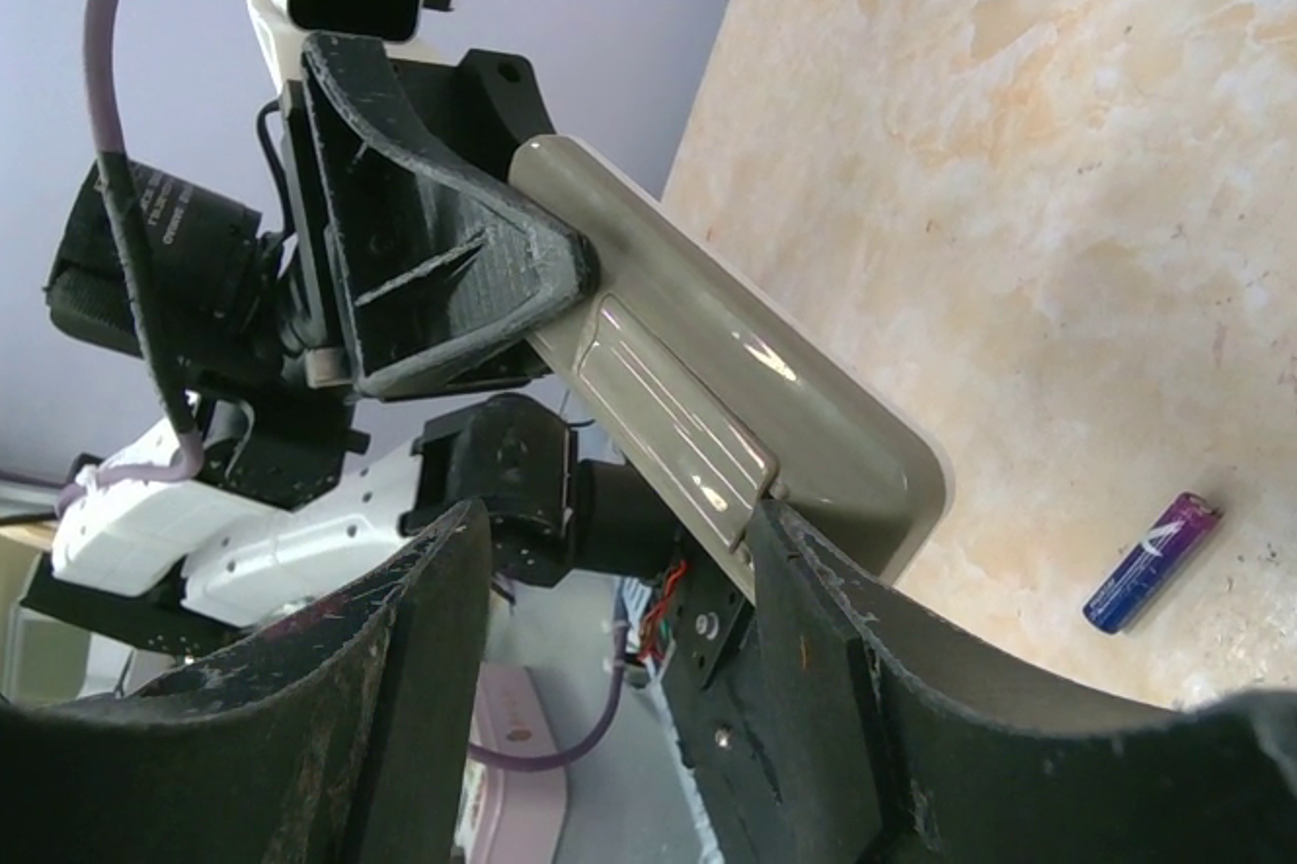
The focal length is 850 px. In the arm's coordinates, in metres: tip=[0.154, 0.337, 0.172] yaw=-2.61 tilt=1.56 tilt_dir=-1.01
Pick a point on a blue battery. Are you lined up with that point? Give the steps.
Blue battery: at (1186, 523)
Spot straight below the gripper: (1232, 651)
Error right in the picture ≈ 0.009 m (as if seen from straight overhead; perspective puts the point's pixel left of the landing spot)
Error up in the picture ≈ 0.029 m
Picture right, in the arm's axes = (cos(yaw), sin(yaw)) = (cos(-2.61), sin(-2.61)) = (-0.862, -0.507)
Picture up, in the arm's axes = (-sin(yaw), cos(yaw)) = (0.507, -0.862)
Move = error right × picture right + error up × picture up = 0.009 × (-0.862, -0.507) + 0.029 × (0.507, -0.862) = (0.007, -0.030) m
Goal = tip + move = (0.154, 0.337) + (0.007, -0.030) = (0.161, 0.307) m
Length of the move = √(0.007² + (-0.030)²) = 0.031 m
Lined up (within 0.02 m)? 0.031 ≥ 0.02, so no
